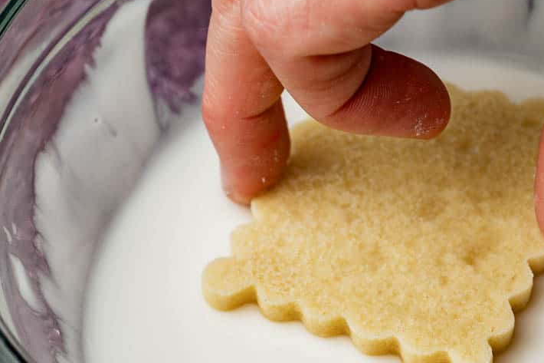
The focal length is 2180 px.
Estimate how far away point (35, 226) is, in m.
0.44
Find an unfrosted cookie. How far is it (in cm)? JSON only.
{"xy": [401, 236], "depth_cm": 43.9}
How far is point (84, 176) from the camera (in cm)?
45.5
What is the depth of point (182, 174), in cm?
46.7
